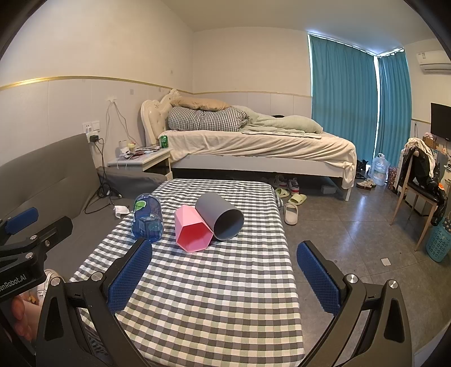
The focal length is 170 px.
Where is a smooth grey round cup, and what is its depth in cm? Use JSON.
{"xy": [221, 226], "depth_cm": 36.0}
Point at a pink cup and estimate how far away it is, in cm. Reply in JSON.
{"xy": [193, 233], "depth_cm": 30.9}
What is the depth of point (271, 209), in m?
0.448
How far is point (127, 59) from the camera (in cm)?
111.5
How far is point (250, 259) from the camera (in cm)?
29.4
